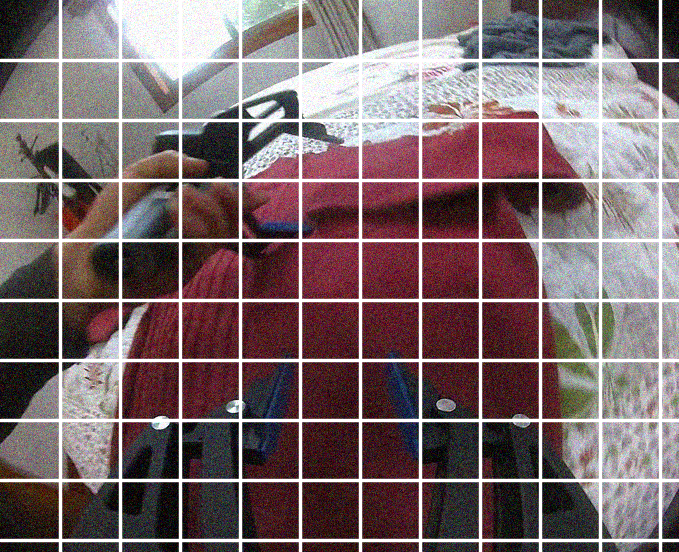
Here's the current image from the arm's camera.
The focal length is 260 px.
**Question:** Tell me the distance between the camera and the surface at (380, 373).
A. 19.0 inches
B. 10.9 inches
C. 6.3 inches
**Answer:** C.

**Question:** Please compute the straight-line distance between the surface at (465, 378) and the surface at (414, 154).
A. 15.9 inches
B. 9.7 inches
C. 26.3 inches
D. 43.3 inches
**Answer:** B.

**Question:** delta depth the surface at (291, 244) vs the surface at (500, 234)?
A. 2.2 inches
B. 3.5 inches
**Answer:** B.

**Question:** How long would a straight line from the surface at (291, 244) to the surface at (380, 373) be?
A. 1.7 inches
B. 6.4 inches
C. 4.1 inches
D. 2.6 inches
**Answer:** B.

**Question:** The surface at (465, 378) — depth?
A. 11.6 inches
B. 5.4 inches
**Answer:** B.

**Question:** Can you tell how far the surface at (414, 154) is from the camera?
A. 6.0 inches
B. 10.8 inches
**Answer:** B.

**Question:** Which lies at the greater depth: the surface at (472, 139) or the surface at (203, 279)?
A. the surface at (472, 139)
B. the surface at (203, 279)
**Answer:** B.

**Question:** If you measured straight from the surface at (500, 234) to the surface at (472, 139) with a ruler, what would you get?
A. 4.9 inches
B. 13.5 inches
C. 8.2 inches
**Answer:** A.

